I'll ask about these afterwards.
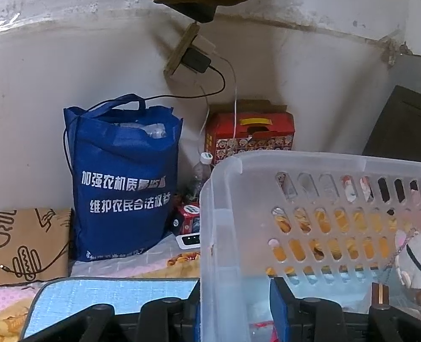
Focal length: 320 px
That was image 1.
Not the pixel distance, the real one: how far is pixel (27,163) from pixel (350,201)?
about 75 cm
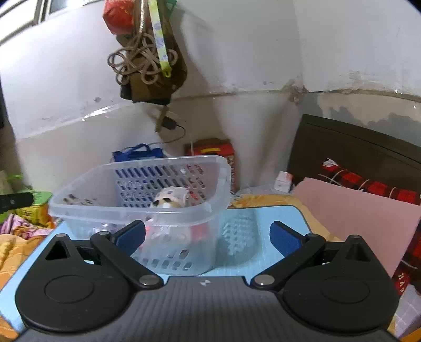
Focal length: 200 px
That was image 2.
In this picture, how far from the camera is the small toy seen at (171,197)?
about 32 cm
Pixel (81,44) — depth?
about 69 cm
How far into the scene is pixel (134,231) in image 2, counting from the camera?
about 11 cm
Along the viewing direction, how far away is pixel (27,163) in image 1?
about 70 cm
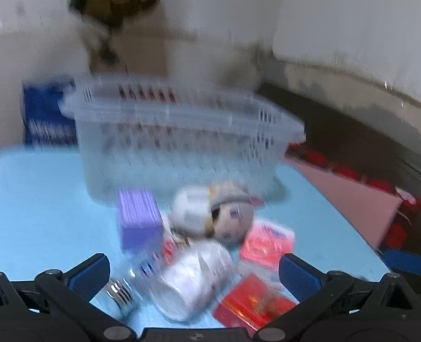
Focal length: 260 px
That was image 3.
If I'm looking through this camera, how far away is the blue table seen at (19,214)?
about 24 cm
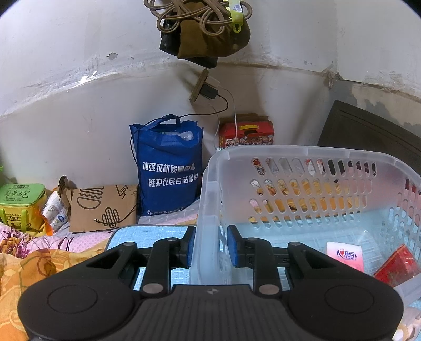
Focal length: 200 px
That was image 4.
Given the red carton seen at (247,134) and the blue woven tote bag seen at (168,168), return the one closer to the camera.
the blue woven tote bag
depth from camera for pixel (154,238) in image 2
about 24 cm
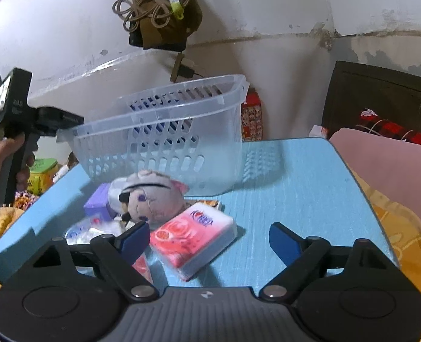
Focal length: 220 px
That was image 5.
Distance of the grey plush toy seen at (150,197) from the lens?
about 22 cm
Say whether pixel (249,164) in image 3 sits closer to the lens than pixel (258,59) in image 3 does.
yep
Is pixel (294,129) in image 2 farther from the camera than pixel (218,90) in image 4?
yep
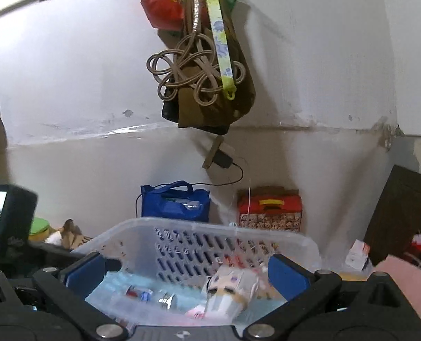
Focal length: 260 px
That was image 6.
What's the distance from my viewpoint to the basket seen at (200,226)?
about 37 cm
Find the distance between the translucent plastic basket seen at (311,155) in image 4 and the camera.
about 21 cm
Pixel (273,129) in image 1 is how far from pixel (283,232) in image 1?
about 73 cm
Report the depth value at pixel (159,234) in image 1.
about 78 cm
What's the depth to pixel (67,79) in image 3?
about 83 cm
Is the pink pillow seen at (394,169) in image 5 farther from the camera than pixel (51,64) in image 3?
nope
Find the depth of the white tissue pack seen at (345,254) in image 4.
about 18 cm
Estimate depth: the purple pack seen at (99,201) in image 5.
about 25 cm
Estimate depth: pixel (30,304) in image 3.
about 7 cm
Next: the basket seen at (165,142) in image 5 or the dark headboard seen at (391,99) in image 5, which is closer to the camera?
the basket
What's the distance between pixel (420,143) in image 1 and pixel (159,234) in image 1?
about 92 cm
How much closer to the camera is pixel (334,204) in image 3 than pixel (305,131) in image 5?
40 cm
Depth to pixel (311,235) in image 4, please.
about 24 cm
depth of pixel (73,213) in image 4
about 68 cm
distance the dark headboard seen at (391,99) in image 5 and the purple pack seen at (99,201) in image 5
about 102 cm
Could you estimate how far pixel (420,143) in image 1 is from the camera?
about 94 cm
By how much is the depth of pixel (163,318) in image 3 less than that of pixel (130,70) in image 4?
41 cm
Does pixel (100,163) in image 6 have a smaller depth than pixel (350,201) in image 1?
nope
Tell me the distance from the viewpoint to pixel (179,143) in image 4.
about 66 cm
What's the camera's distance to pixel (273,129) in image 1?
about 92 cm
